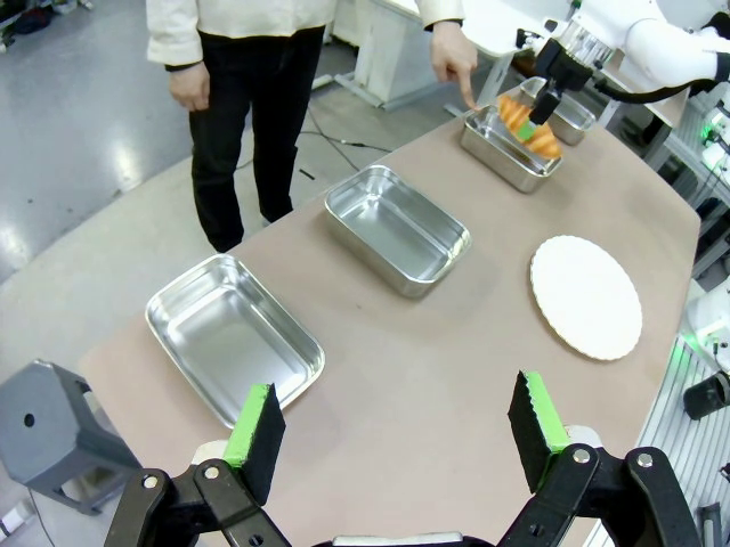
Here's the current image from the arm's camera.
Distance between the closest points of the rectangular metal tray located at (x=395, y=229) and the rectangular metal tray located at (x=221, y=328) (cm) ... 13
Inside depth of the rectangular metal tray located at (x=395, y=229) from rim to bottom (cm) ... 5
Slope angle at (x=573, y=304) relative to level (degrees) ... 3
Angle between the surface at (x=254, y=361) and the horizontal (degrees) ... 2
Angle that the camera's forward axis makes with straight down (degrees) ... 34
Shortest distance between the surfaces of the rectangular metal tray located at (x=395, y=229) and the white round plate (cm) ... 11
